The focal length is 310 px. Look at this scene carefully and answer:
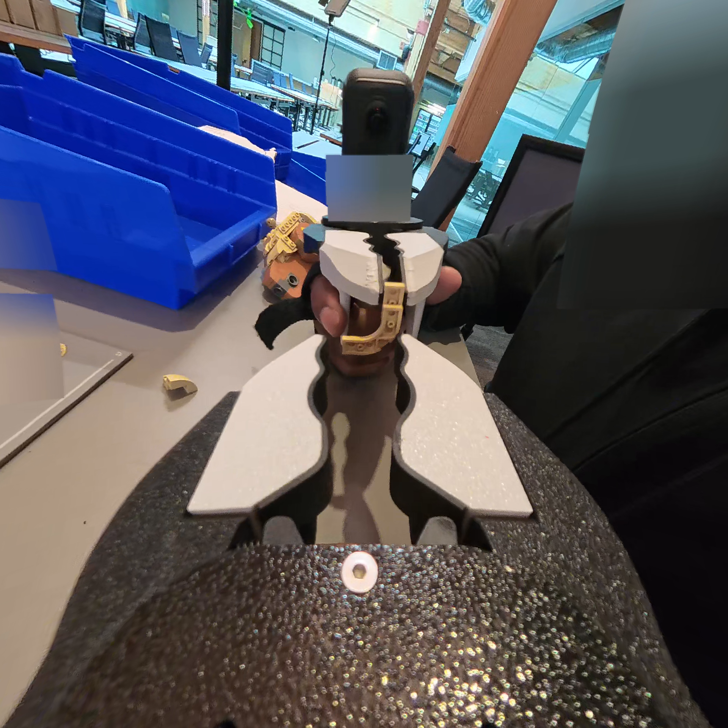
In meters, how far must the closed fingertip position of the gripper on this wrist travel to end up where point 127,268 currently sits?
0.216

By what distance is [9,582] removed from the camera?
0.388 ft

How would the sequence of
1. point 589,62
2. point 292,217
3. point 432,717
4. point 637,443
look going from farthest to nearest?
point 589,62 > point 292,217 > point 637,443 > point 432,717

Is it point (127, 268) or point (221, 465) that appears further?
point (127, 268)

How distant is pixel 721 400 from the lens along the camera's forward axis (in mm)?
151

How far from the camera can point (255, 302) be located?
1.019 feet

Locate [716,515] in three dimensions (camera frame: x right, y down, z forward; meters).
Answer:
(0.161, 0.069, 0.139)

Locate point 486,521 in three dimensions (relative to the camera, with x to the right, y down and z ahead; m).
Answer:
(0.024, 0.031, 0.061)

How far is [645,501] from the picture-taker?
0.541ft

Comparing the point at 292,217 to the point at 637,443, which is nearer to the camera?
the point at 637,443

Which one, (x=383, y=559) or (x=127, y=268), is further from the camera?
(x=127, y=268)

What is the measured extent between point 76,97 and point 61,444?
405 mm

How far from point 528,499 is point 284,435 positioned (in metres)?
0.057

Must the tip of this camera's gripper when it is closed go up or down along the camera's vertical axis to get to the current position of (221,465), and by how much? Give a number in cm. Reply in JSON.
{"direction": "down", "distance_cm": 3.4}

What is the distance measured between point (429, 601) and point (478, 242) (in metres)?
0.399

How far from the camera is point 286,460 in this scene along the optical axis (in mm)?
72

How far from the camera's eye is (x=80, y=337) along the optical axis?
20.8 centimetres

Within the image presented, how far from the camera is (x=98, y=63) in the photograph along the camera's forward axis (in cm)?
46.9

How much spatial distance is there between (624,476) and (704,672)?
8.2 cm

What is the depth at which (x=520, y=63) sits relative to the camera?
3.984ft

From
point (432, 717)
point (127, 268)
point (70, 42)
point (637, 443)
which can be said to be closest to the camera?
point (432, 717)

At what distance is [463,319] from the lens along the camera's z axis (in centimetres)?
37.2

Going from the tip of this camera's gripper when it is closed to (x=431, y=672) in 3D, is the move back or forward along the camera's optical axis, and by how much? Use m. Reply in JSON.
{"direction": "back", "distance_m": 0.103}

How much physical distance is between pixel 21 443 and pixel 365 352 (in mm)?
177

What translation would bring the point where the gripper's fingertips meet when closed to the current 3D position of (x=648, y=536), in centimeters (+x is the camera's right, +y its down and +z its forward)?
(14.9, 10.1, 1.7)

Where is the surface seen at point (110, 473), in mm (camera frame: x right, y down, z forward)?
(-130, 56, 157)

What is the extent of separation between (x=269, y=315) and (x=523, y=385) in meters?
0.233
